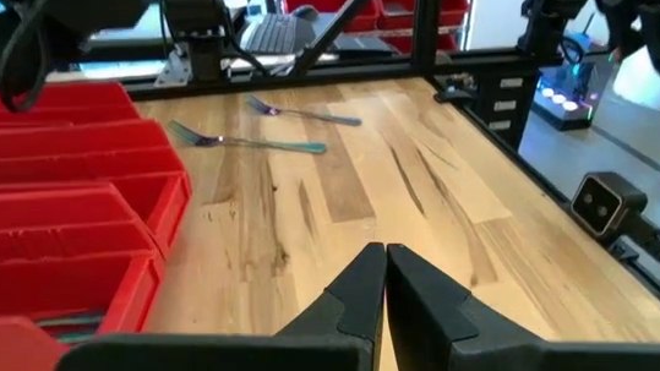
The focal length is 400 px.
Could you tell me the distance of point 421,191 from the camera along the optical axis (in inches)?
16.34

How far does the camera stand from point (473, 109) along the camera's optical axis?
0.733 m

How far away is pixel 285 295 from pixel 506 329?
266 millimetres

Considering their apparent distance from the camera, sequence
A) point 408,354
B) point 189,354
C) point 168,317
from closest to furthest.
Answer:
point 189,354 < point 408,354 < point 168,317

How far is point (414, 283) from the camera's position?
0.261ft

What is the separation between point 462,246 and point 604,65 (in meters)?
2.848

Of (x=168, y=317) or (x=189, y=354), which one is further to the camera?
(x=168, y=317)

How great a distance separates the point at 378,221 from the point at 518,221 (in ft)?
0.436

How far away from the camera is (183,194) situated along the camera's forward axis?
0.367 meters

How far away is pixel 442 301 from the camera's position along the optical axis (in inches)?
2.75

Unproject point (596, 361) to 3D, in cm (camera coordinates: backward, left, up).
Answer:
(-3.3, -2.3, -1.5)

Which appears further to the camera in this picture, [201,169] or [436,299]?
[201,169]

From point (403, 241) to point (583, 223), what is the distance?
6.59 inches

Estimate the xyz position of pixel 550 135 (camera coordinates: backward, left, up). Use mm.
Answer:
(-2471, -1411, 321)

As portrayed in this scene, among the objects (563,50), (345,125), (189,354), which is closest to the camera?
(189,354)

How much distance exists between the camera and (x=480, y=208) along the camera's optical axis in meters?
0.387

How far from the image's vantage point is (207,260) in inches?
13.61

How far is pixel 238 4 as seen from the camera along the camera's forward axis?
4.396 ft

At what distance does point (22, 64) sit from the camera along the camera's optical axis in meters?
0.286

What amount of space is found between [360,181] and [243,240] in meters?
0.144

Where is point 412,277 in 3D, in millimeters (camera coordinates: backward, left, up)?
(-82, -17, -19)

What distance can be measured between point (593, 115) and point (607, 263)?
279.1 cm

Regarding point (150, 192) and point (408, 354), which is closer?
point (408, 354)
